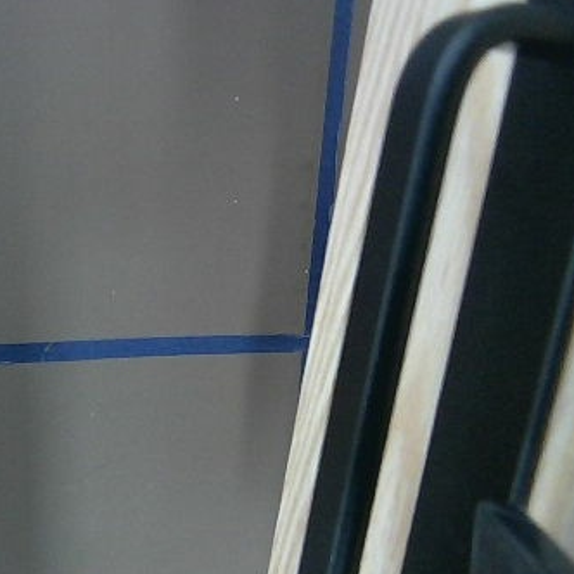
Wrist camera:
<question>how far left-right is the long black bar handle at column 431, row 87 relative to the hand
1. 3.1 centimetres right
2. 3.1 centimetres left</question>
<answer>1. 3.1 centimetres right</answer>
